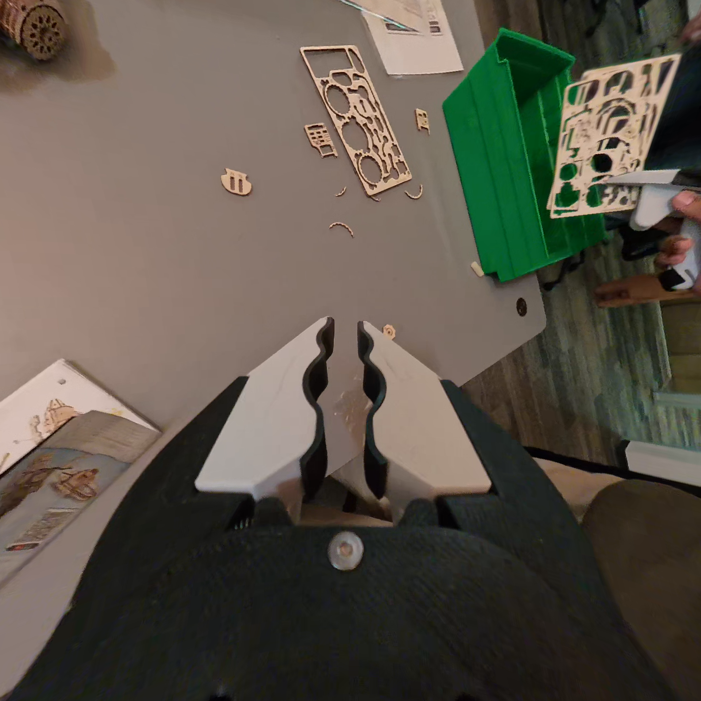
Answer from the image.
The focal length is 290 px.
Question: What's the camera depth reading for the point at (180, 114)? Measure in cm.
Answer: Approximately 26.2 centimetres.

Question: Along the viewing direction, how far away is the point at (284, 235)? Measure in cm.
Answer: Looks like 30.8 centimetres.

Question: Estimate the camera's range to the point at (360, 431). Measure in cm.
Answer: I'd say 34.7 centimetres.

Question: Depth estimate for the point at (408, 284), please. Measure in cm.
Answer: I'd estimate 39.6 centimetres.

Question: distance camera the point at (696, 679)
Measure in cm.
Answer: About 17.6 centimetres.

